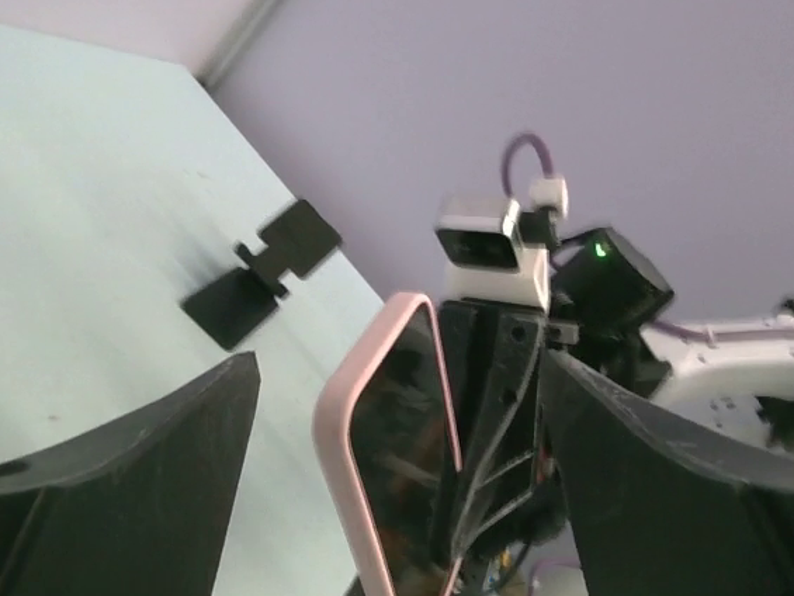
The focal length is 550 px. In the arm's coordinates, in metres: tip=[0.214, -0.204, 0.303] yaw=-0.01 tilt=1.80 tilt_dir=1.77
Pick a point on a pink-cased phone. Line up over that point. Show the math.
Pink-cased phone: at (335, 411)
Going straight down, the gripper lands at: (338, 399)
Error right in the image ≈ 0.001 m
Error up in the image ≈ -0.002 m
Image right, in the arm's axes = (cos(yaw), sin(yaw)) = (cos(-0.01), sin(-0.01)) = (1.000, -0.010)
Image up, in the arm's axes = (-sin(yaw), cos(yaw)) = (0.010, 1.000)
Move = error right × image right + error up × image up = 0.001 × (1.000, -0.010) + (-0.002) × (0.010, 1.000) = (0.001, -0.002) m
Target = tip + move = (0.214, -0.204) + (0.001, -0.002) = (0.215, -0.206) m
Distance to move = √(0.001² + (-0.002)²) = 0.002 m
Lined up before moving (within 0.02 m)? 0.002 < 0.02, so yes
